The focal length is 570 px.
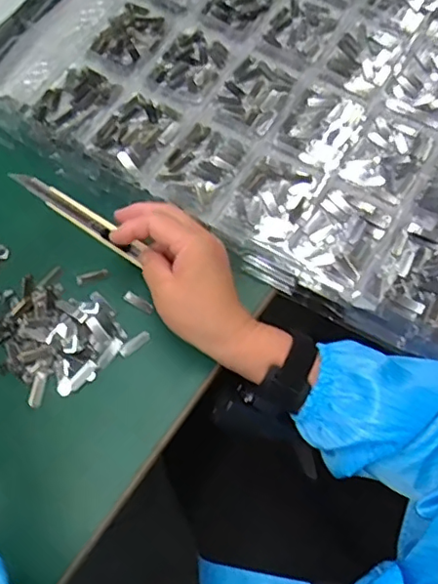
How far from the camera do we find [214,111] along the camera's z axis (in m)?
0.55

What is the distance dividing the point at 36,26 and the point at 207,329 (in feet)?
1.27

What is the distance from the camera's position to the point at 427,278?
484mm

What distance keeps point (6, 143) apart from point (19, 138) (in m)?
0.03

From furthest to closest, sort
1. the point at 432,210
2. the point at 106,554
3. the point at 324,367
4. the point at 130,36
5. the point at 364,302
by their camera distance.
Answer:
the point at 106,554 > the point at 130,36 > the point at 432,210 > the point at 364,302 > the point at 324,367

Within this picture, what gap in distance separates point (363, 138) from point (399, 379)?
24.4 cm

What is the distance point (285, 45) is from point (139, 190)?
0.725 feet

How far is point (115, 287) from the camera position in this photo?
50.0cm

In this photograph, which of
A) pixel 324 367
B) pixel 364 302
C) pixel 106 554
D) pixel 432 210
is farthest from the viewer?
pixel 106 554

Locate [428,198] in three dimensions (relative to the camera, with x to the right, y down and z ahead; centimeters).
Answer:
(19.0, -8.4, 52.1)

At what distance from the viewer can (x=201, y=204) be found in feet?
1.68

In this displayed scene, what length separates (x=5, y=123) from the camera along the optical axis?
541mm

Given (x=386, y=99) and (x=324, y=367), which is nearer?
(x=324, y=367)

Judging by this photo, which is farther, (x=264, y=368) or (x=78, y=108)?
(x=78, y=108)

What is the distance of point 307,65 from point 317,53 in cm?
2.1

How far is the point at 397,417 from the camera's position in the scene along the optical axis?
0.40 metres

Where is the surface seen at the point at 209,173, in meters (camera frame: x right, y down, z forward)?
(-0.009, -0.107, 0.525)

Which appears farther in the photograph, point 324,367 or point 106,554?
point 106,554

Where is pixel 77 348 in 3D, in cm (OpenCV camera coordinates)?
(-11.7, 4.7, 47.3)

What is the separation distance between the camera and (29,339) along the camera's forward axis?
474 mm

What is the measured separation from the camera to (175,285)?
16.68 inches

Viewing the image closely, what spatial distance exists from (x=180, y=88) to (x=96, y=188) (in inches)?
5.23

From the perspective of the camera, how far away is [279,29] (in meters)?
0.60
